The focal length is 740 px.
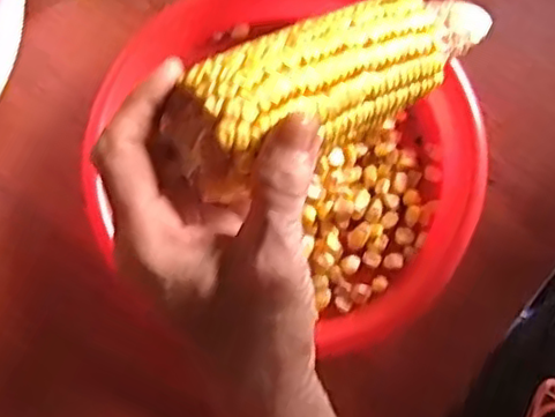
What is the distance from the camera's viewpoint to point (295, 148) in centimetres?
26.4

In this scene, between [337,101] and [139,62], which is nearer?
[337,101]

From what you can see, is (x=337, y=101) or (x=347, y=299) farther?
(x=347, y=299)

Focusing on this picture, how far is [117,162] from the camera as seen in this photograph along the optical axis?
0.272m

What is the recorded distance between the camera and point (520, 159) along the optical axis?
406 millimetres

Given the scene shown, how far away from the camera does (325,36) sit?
0.290 metres

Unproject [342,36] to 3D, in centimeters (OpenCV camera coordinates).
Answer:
(2.6, -6.8, 29.1)

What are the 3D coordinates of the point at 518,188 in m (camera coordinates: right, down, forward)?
(0.133, -0.011, 0.402)

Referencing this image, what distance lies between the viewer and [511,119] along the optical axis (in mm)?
410

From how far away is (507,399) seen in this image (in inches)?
16.32

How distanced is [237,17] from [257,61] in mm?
157

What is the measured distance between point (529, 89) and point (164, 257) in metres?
0.253

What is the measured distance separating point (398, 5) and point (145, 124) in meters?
0.117

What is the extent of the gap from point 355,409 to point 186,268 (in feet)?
0.530

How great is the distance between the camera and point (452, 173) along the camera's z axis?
403mm

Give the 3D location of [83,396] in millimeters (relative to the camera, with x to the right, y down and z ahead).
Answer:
(-99, 96, 397)

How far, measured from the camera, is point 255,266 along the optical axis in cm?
25.4

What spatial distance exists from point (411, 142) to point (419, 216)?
1.62 inches

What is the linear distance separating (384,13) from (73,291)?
8.85 inches

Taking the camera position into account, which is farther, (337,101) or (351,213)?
(351,213)

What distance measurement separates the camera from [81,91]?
1.430 ft
